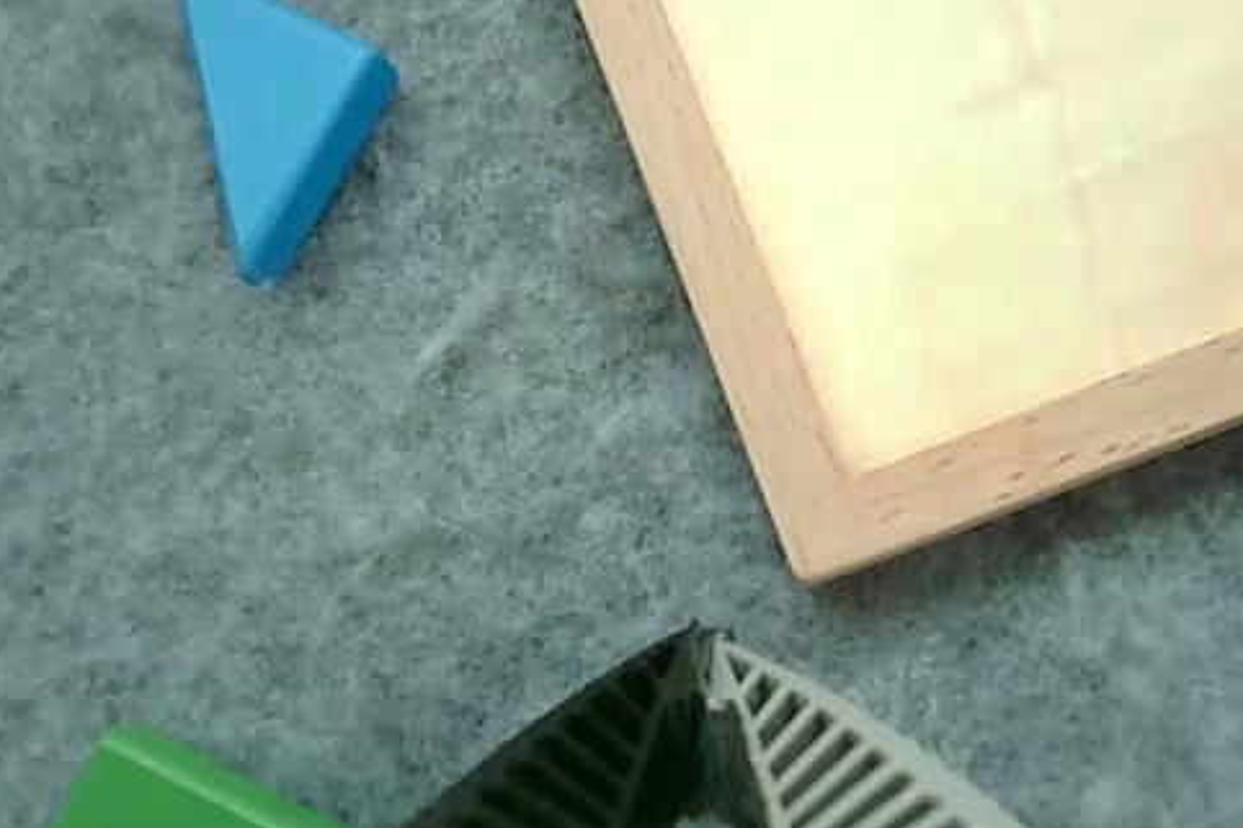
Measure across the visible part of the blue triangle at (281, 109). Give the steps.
Real span ≈ 2.4 cm
Opposite edges: (211, 124), (395, 86)
Apparent span = √((395 − 211)² + (124 − 86)²) = 188 px
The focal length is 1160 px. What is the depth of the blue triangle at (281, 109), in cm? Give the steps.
Distance = focal length × real span / apparent span = 1160 × 2.4 / 188 = 14.8 cm
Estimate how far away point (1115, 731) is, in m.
0.131
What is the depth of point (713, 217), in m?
0.144
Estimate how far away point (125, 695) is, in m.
0.150
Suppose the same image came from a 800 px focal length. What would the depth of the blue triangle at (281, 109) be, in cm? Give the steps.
Distance = focal length × real span / apparent span = 800 × 2.4 / 188 = 10.2 cm
